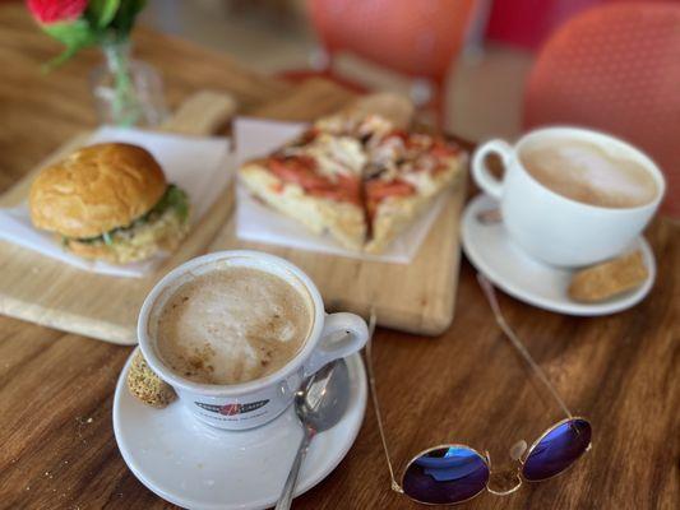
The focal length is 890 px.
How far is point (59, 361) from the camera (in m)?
0.587
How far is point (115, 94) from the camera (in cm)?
80.6
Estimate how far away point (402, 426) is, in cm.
56.1
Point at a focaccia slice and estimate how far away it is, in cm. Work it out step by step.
Location: (314, 185)
Edge pixels: (253, 161), (364, 213)
Apparent span = √((364 - 253)² + (213 - 161)²) = 123 px
Real span ≈ 9.9 cm
Depth = focal length × real span / apparent span = 890 × 9.9 / 123 = 71.6 cm
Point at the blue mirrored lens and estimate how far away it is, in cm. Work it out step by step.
Location: (445, 476)
Edge pixels: (402, 485), (487, 467)
Apparent span = √((487 - 402)² + (485 - 467)²) = 87 px
Real span ≈ 5.0 cm
Depth = focal length × real span / apparent span = 890 × 5.0 / 87 = 51.1 cm
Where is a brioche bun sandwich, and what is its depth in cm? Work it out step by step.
Location: (110, 204)
Edge pixels: (31, 189), (188, 218)
Apparent span = √((188 - 31)² + (218 - 189)²) = 160 px
Real span ≈ 11.5 cm
Depth = focal length × real span / apparent span = 890 × 11.5 / 160 = 64.0 cm
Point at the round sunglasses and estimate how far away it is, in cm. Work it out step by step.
Location: (473, 466)
Edge pixels: (389, 468), (588, 422)
Apparent span = √((588 - 389)² + (468 - 422)²) = 204 px
Real span ≈ 11.7 cm
Depth = focal length × real span / apparent span = 890 × 11.7 / 204 = 51.0 cm
